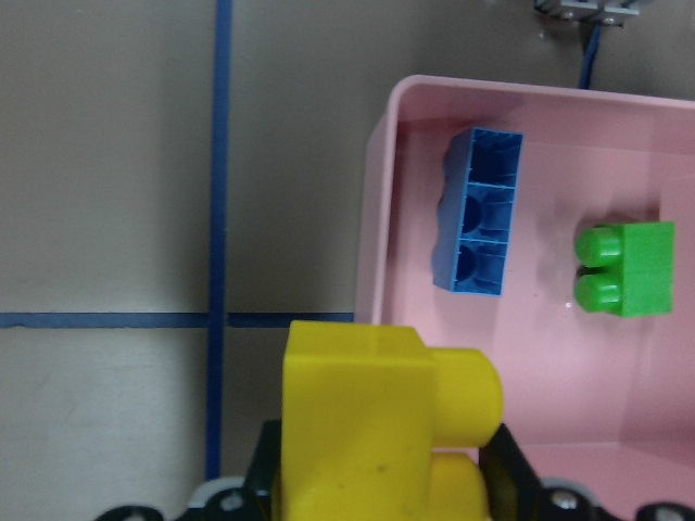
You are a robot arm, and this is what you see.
Prompt: Does the surface at (243,190) lie beyond 20 cm of the camera? Reply YES or NO.
Response: YES

Prompt: Which is farther away in this picture, the surface at (303,458) or the surface at (46,190)?
Response: the surface at (46,190)

Prompt: Is distance camera to the surface at (122,32) smaller than 12 cm? Reply YES or NO.
Response: NO

Prompt: Checking: how far is the surface at (189,341) from my camera right now?
Response: roughly 30.9 cm

Prompt: How far apart are the surface at (243,190) and the surface at (189,341) in real space, point to point?
Response: roughly 9.8 cm

Prompt: Estimate the camera's range to the surface at (61,114).
Response: roughly 28.4 cm

